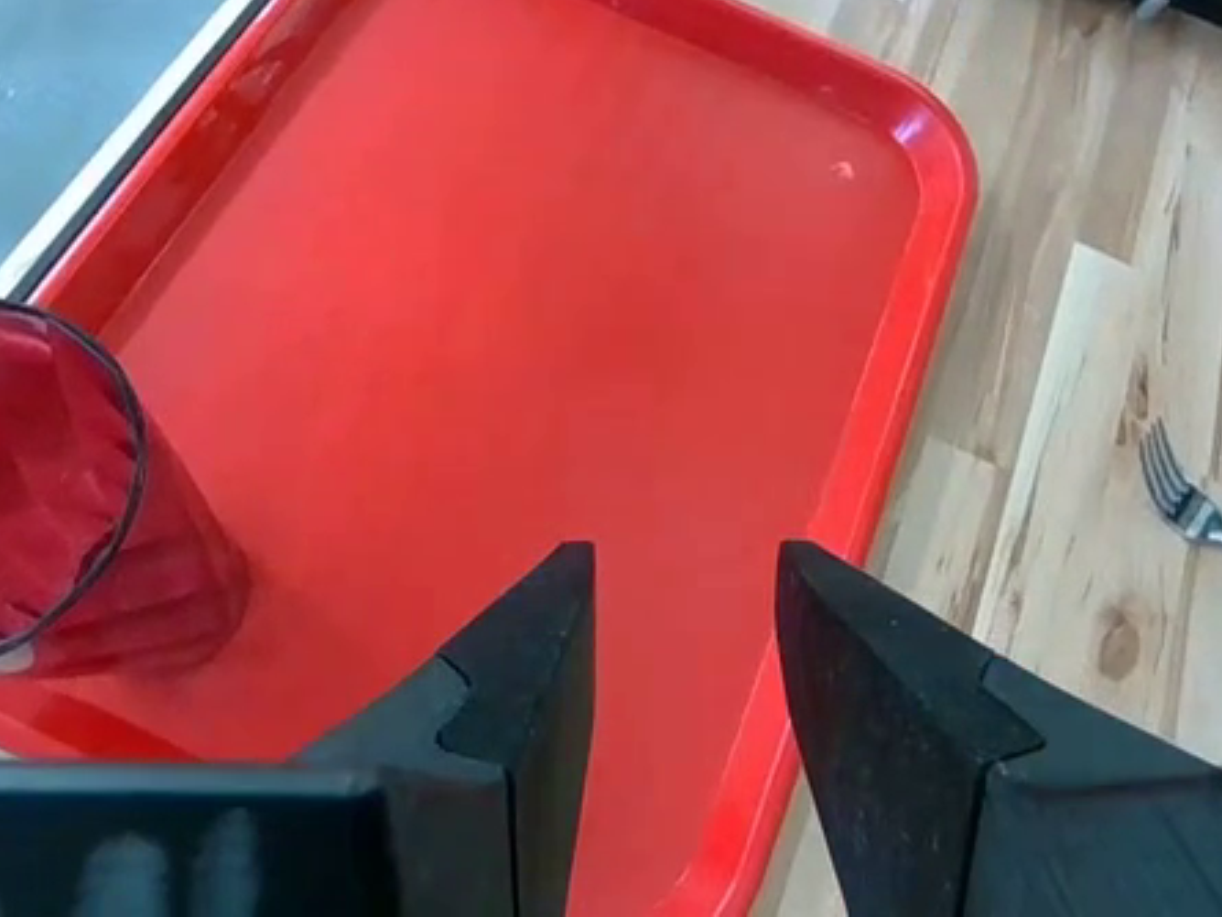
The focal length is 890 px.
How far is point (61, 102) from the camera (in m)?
1.394
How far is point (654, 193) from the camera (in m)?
0.448
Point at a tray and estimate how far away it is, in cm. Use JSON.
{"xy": [641, 314], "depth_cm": 42.3}
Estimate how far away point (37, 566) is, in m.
0.306
